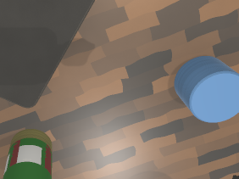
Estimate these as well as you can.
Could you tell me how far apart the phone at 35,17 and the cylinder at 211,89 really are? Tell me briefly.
Approximately 0.162 m.
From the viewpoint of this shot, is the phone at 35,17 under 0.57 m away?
yes
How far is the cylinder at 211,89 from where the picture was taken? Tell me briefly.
Roughly 0.265 m from the viewpoint.
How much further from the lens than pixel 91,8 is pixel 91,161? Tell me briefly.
Pixel 91,161 sits 0.082 m further back.
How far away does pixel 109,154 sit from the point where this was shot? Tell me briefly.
Its depth is about 0.327 m.
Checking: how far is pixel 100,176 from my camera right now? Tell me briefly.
I'd say 0.340 m.
